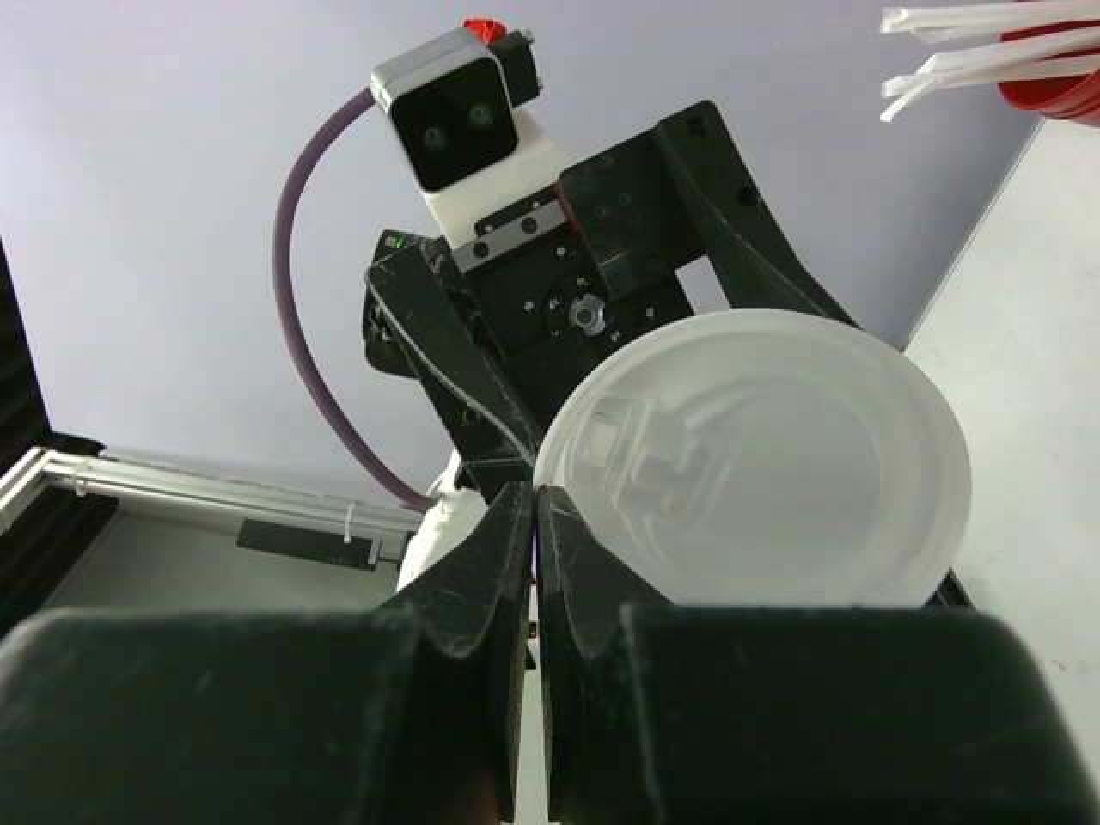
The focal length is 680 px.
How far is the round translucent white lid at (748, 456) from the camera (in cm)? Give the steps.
Actual size ≈ 9.2 cm
Opposite edges: (540, 452), (968, 462)
Size in the image = √((968 − 540)² + (462 − 452)²) = 428 px
Depth = focal length × actual size / size in the image = 680 × 9.2 / 428 = 14.6 cm
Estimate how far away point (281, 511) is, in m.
0.842
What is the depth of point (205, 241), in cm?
66.0
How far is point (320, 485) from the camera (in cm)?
85.4
